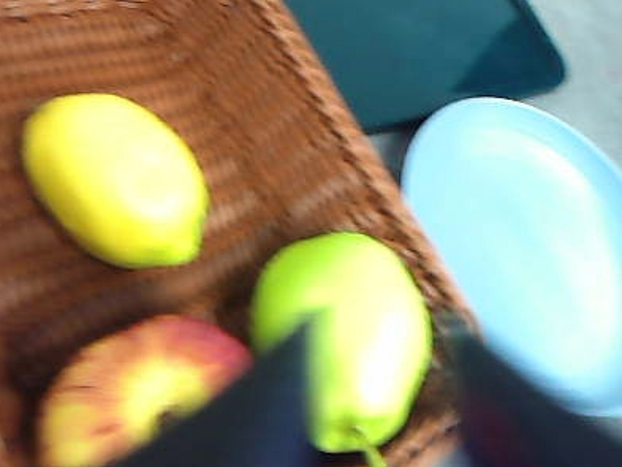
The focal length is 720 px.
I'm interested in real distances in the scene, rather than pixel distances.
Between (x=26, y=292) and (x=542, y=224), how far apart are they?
305 mm

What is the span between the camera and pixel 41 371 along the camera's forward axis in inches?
11.13

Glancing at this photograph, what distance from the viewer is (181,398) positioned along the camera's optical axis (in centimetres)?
23.1

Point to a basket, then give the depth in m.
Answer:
(242,35), 0.352 m

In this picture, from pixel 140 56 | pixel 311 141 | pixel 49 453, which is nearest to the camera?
pixel 49 453

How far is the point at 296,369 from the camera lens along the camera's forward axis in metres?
0.110

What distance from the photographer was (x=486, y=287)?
16.11 inches

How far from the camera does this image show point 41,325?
291mm

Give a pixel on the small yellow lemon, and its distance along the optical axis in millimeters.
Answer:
(116, 179), 272 millimeters

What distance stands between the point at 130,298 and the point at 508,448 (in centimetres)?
24.3

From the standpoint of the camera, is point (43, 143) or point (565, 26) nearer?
point (43, 143)

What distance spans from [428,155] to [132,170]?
0.200 m

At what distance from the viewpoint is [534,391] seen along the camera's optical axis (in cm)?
9.6

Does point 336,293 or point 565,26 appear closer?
point 336,293

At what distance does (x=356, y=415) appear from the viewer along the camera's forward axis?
254mm

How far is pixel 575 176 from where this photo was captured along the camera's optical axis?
0.484 m

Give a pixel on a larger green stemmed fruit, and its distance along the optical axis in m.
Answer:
(345, 328), 0.262 m

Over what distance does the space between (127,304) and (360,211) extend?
0.107m

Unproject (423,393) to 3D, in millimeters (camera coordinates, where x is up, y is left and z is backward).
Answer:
(-68, -48, -309)

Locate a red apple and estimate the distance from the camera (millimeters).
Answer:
(132, 391), 225 millimeters

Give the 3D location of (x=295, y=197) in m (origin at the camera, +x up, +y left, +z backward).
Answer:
(0.018, 0.008, -0.346)
